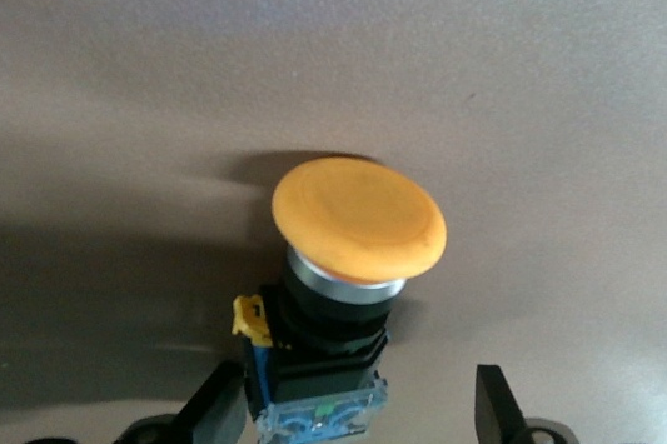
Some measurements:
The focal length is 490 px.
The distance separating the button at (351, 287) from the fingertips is 3.1 in.
